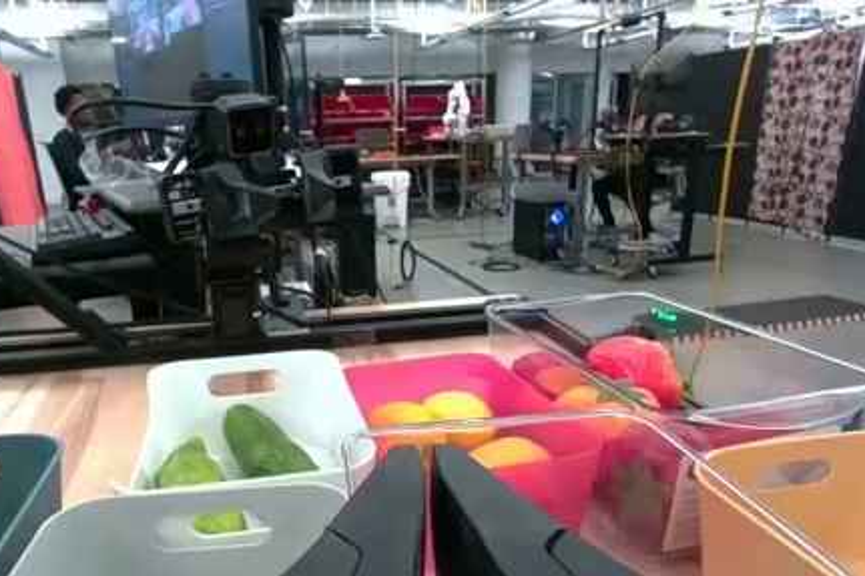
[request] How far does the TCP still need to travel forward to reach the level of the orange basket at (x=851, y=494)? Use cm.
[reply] roughly 21.0 cm
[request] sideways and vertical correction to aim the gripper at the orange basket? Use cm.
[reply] 25.6 cm to the right, 13.6 cm down
